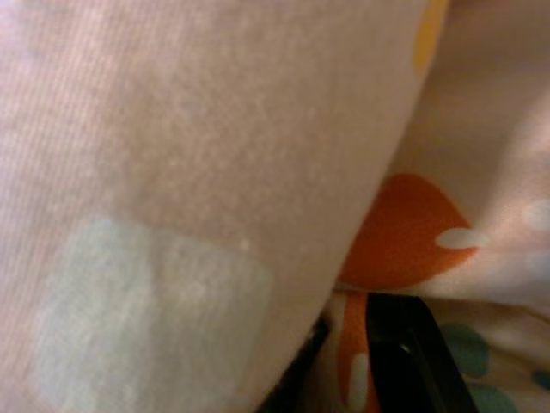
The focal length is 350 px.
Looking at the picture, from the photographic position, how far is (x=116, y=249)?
0.060 m

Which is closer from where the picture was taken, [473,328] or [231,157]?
[231,157]

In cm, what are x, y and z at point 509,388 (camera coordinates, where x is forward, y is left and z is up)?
(8.2, -5.5, -4.4)

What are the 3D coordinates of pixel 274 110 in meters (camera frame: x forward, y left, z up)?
(0.061, 0.000, 0.016)

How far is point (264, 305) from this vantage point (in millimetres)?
64

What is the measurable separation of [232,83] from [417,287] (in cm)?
5.3

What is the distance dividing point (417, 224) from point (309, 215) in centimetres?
2.2

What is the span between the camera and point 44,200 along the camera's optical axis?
0.059m

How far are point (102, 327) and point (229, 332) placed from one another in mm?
21

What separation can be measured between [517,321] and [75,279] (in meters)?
0.093

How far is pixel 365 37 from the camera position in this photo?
6.2cm

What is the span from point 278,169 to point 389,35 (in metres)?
0.032

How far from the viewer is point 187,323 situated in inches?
2.39

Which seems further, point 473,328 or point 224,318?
point 473,328

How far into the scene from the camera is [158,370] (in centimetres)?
5.9

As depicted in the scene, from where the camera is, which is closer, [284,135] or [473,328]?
[284,135]

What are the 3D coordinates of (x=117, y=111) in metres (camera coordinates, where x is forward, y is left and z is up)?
(0.059, 0.027, 0.015)

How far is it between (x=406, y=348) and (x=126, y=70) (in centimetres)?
7.0

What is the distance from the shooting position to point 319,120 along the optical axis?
0.062 m

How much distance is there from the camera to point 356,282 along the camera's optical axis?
0.073 metres

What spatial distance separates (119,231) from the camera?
0.196 feet
